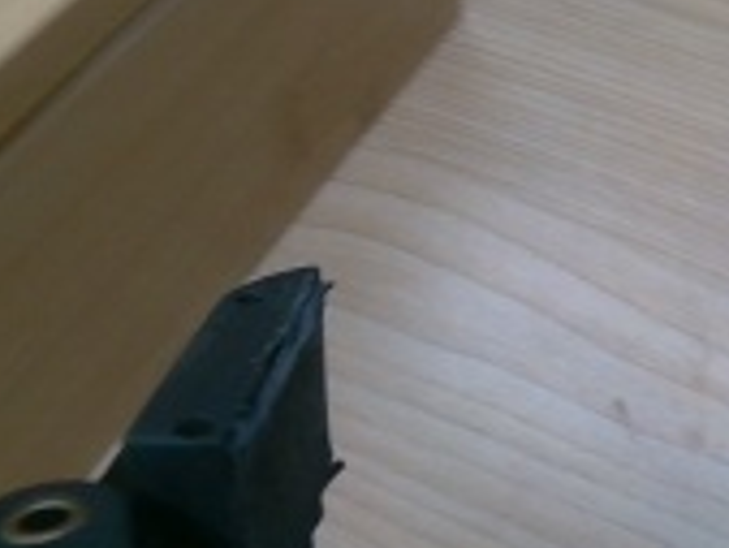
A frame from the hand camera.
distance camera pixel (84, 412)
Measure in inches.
Approx. 7.6 inches
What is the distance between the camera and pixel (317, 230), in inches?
Approx. 8.9 inches
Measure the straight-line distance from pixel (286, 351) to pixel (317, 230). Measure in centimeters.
Approx. 14.0 centimeters
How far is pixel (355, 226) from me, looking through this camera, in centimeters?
Approx. 22.5 centimeters
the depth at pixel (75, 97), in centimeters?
Approx. 15.7 centimeters
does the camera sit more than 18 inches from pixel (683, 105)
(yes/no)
No
